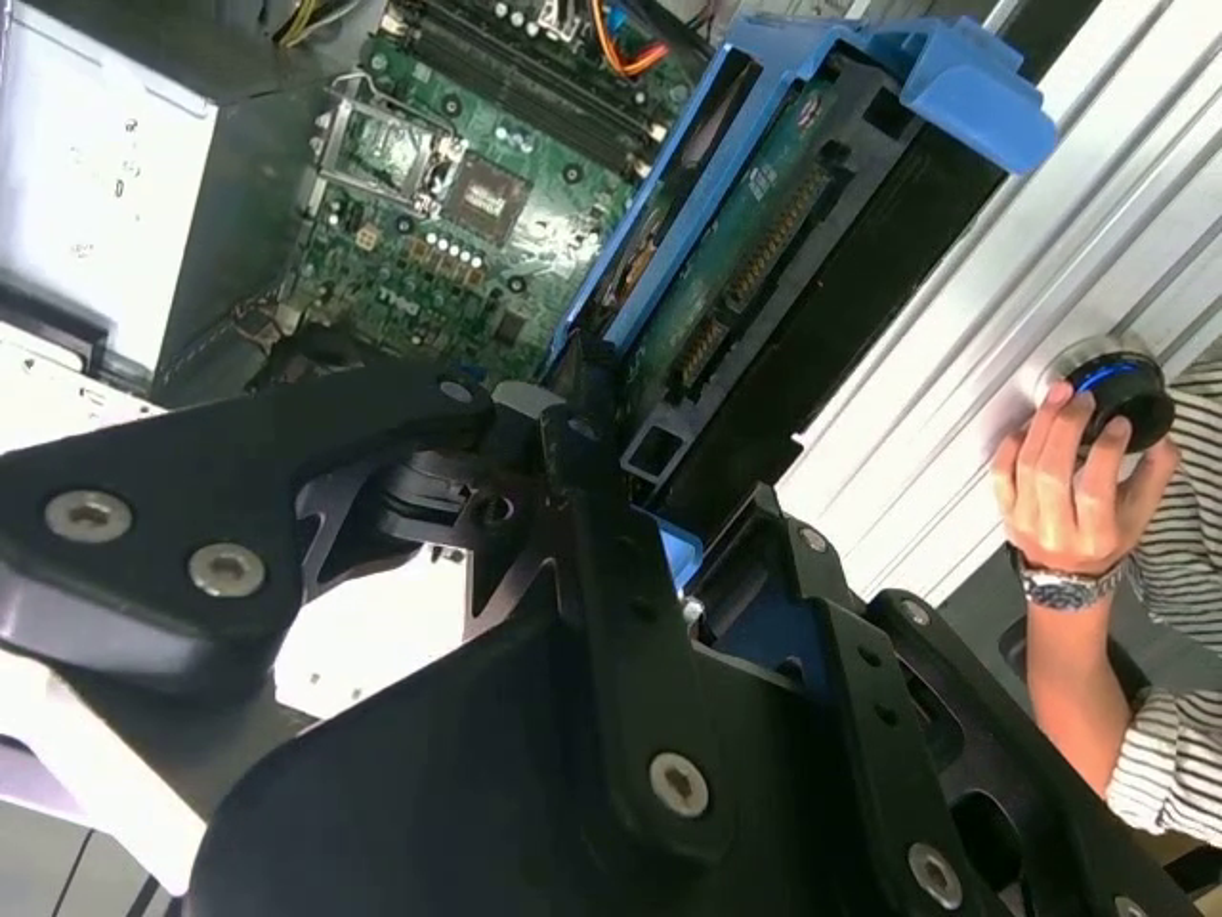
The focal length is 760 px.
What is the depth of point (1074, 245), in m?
0.460
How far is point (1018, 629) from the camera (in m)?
0.694
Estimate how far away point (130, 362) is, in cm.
34.9
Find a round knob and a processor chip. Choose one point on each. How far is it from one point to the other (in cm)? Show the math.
Round knob: at (1117, 371), depth: about 46.7 cm
Processor chip: at (489, 195), depth: about 44.1 cm
Gap in the image plane: about 39.9 cm
Depth gap = 46.7 - 44.1 = 2.6 cm
Total distance = sqrt(gap in the image plane^2 + depth gap^2) = sqrt(39.9^2 + 2.6^2) = 40.0 cm
